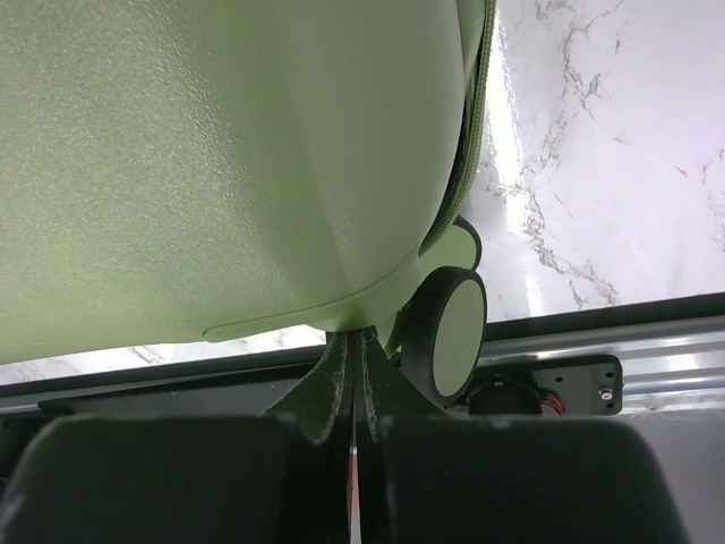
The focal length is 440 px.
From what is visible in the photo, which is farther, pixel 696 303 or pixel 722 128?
pixel 696 303

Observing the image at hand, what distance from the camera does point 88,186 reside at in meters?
0.088

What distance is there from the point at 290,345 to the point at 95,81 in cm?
36.2

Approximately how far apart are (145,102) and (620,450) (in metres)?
0.085

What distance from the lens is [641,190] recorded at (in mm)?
288

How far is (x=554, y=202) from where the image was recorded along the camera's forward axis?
302mm

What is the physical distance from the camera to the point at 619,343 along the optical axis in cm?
36.1

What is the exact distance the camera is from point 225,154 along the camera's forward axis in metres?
0.084

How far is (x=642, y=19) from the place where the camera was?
236 millimetres

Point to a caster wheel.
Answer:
[450, 332]

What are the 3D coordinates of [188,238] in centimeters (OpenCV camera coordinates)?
(-3.7, -0.7, 9.4)

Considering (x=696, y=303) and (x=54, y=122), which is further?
(x=696, y=303)

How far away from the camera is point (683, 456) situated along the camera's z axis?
1.403 ft

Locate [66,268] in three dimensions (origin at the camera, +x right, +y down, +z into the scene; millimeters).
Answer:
(-66, -1, 98)

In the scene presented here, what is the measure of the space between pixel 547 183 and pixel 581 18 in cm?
9.7

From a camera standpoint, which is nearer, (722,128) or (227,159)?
(227,159)

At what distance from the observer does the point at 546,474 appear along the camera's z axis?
0.105 feet

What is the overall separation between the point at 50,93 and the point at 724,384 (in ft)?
1.572
